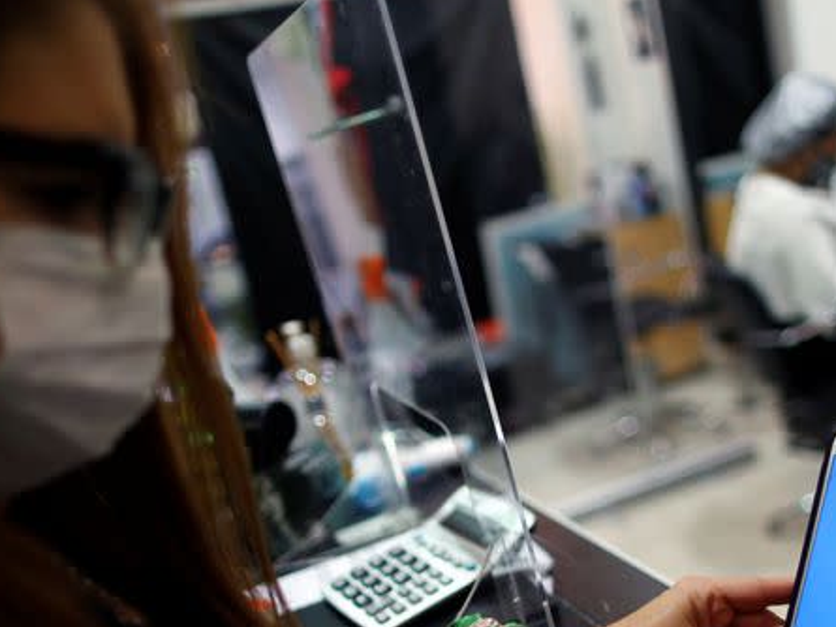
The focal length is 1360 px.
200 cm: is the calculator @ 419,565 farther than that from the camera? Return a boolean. False
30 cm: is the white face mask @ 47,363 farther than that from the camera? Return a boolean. True
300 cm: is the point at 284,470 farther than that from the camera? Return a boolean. False
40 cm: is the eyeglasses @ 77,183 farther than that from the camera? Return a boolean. True
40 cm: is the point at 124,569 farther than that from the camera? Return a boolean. True
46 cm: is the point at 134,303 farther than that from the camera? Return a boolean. True
